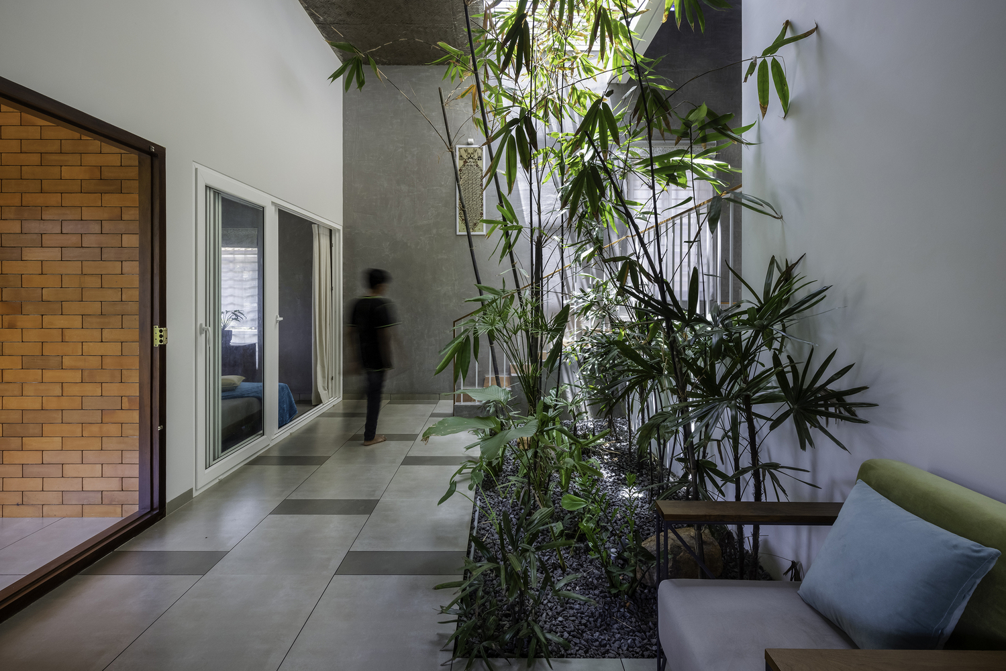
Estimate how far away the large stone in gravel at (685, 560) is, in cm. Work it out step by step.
Endpoints: (644, 575), (723, 564)
Actual size ≈ 34.1 cm
Size in pixels = √((723 - 644)² + (575 - 564)²) = 80 px
Focal length ≈ 500 px
Depth = focal length × actual size / size in pixels = 500 × 34.1 / 80 = 213.1 cm
